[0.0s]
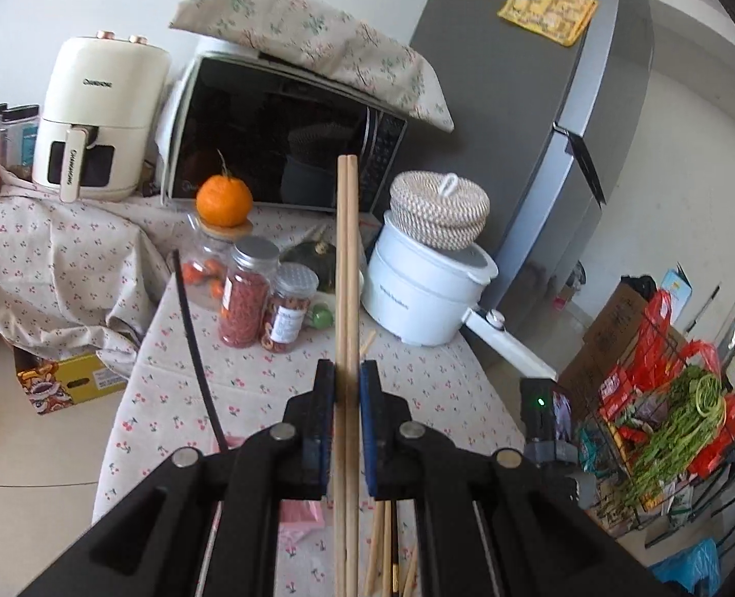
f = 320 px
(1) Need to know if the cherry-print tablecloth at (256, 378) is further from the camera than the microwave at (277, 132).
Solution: Nope
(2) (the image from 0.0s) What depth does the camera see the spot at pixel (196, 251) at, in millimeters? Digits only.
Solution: 415
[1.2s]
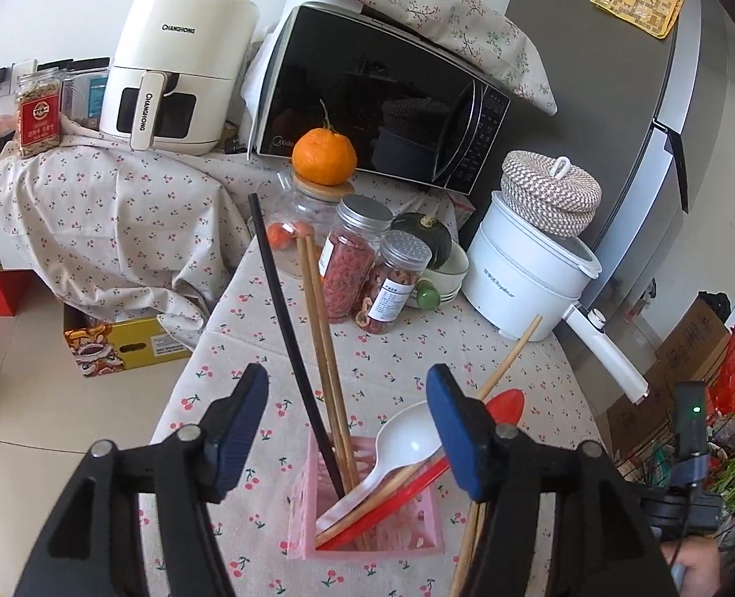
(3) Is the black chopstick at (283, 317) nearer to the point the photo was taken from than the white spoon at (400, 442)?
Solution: Yep
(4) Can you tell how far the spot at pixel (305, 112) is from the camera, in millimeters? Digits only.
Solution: 398
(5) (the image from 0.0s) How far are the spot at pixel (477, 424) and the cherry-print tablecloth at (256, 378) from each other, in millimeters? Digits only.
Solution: 348
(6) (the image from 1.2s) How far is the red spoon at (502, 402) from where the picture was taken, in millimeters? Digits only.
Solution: 157
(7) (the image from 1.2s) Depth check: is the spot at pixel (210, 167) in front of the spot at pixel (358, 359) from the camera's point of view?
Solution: Nope
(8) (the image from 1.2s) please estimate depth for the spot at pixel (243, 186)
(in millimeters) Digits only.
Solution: 460
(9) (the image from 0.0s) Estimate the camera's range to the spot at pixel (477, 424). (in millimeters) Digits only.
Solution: 465
